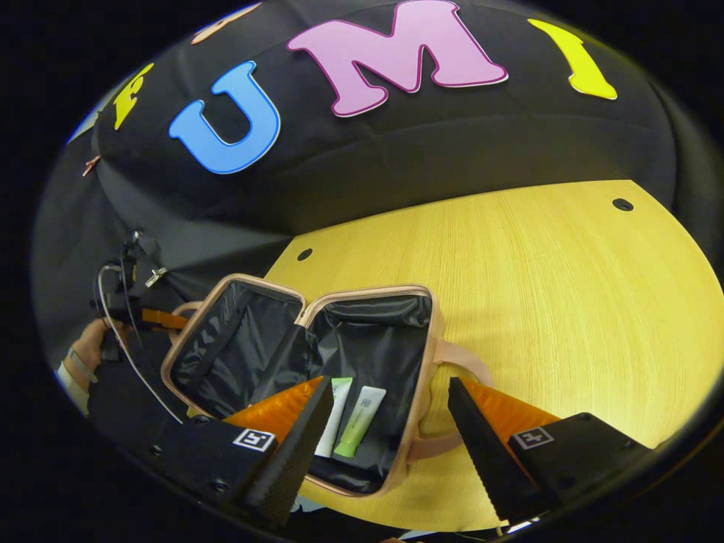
Measured from the camera, is the suitcase at 308,354 farther than the yellow table at 564,302? Reply YES or NO.
YES
Depth reading at the spot at pixel 495,394? I need it in millimetres. Digits only.
101
The spot at pixel 323,391 — depth? I need it in millimetres. Digits only.
124
Would you say the spot at pixel 389,248 or the spot at pixel 341,395 is farther from the camera?
spot at pixel 389,248
Straight-line distance, the suitcase at 308,354 to the yellow table at 564,302? I need it in millimetres. Digits only.
403
More than 200 mm between the camera and the spot at pixel 387,158? Reply YES or NO.
YES
how far away is the spot at pixel 504,436 from the camera in this shot
I need it in millimetres. Digits only.
62
Depth of the spot at pixel 234,154 from the viewer? I need it in millimetres. Digits only.
474
